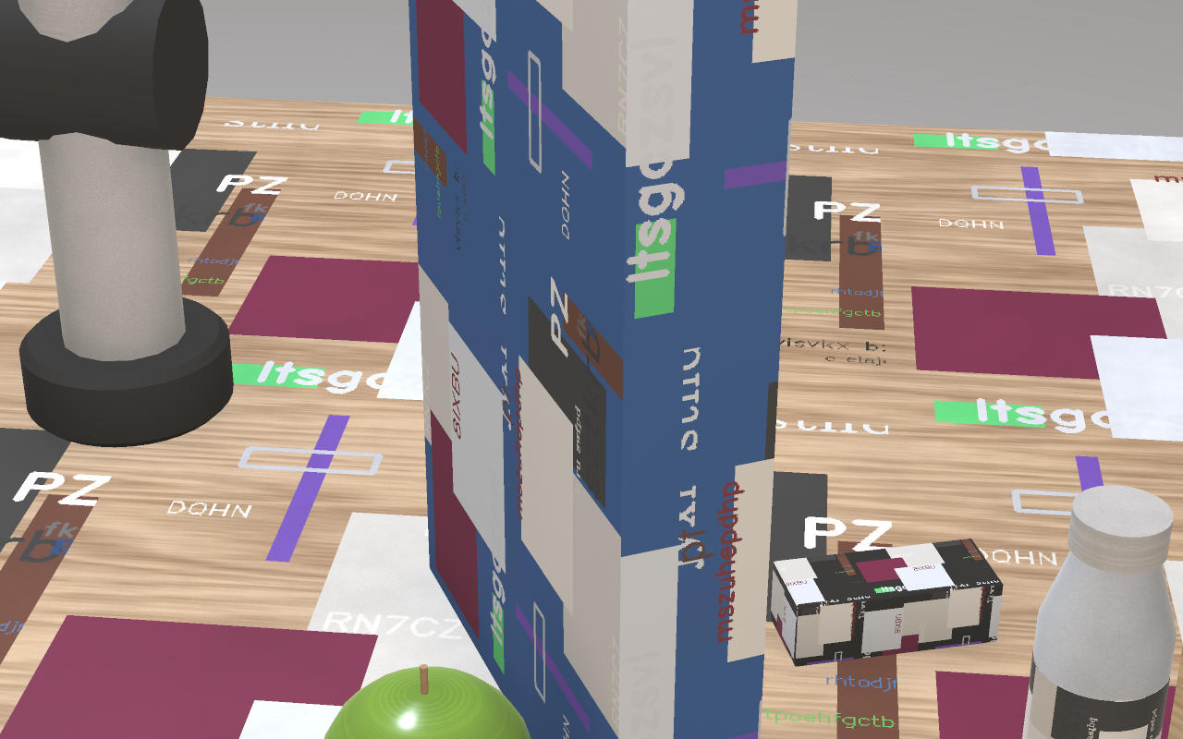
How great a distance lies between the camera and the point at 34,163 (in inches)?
48.97

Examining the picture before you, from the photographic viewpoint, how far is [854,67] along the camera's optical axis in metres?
3.960

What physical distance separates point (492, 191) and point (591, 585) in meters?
0.133

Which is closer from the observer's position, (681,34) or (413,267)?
(681,34)

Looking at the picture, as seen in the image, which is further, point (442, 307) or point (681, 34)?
point (442, 307)

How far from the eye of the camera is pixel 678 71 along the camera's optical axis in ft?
1.877

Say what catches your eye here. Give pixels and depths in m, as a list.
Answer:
- bottle [1105, 623]: 0.648 m

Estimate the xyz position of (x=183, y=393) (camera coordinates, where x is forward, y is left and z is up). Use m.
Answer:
(0.950, 0.181, -0.011)

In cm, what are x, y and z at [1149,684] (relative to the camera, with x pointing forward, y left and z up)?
(65.7, -17.1, -9.7)

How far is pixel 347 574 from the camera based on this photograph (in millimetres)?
864

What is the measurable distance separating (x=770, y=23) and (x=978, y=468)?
1.336 ft

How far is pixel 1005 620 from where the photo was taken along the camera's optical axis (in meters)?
0.837

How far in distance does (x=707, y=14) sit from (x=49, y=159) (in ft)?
1.425

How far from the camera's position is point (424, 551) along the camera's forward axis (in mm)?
879

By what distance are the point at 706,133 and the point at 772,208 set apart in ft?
0.108

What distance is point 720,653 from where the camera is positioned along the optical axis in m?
0.669

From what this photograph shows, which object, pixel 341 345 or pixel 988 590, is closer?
pixel 988 590

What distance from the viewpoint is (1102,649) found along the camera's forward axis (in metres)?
0.650
